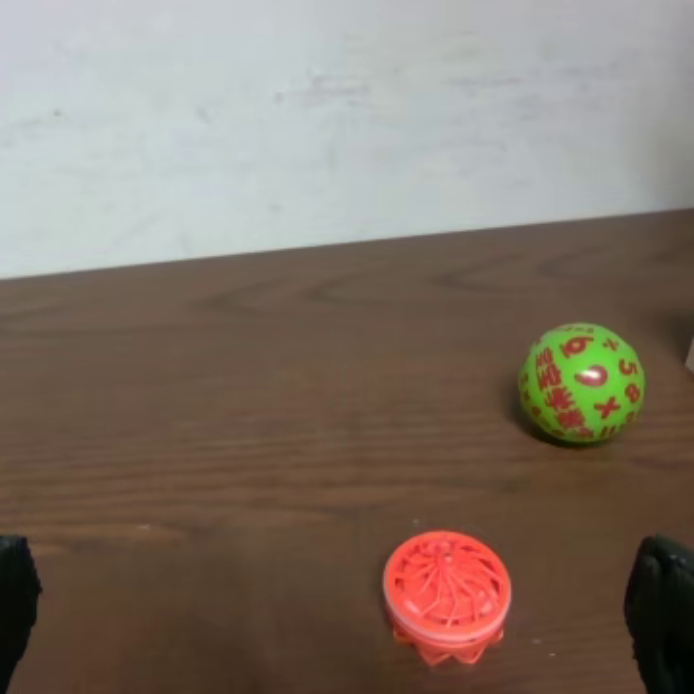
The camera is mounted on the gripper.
### How wide does the orange toy measure? No need to be exact.
My estimate is 5 centimeters.

